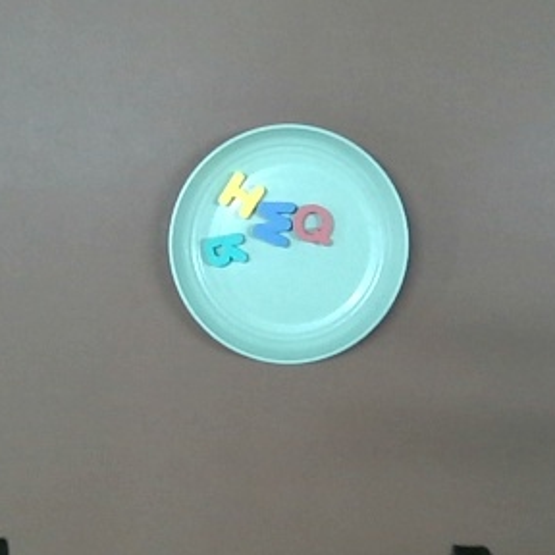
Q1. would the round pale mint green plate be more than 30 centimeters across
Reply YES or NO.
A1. NO

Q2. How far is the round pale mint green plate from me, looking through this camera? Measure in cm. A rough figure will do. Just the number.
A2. 65

